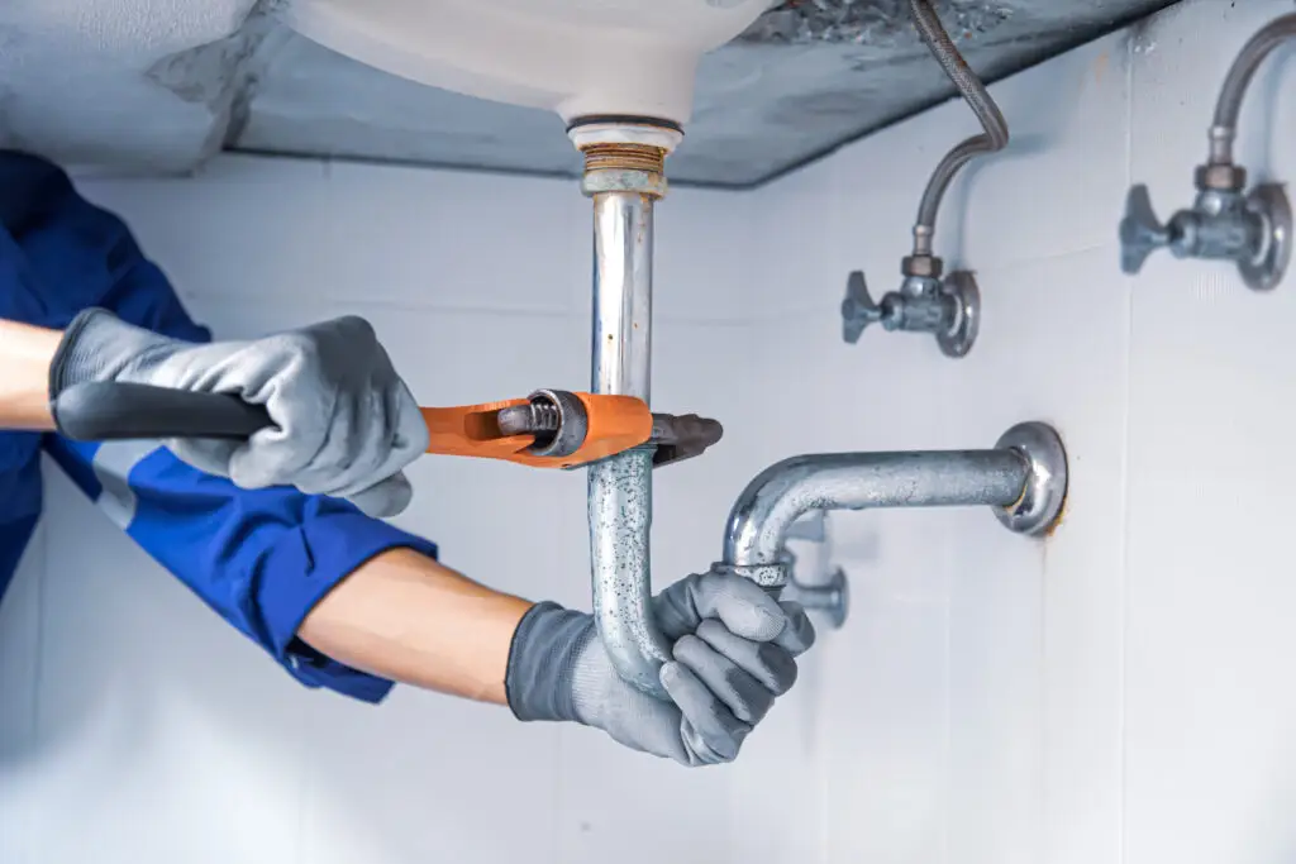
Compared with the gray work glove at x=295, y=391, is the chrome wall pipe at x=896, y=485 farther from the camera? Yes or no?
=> yes
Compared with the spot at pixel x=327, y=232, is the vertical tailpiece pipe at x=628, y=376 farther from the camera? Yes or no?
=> no
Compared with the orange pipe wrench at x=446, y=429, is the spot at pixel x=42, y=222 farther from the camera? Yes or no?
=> yes
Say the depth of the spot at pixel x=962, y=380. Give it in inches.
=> Roughly 51.4 in.
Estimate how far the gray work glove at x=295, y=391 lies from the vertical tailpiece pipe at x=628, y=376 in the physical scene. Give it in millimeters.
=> Best guess: 232 mm.
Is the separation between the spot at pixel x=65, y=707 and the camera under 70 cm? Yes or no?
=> no
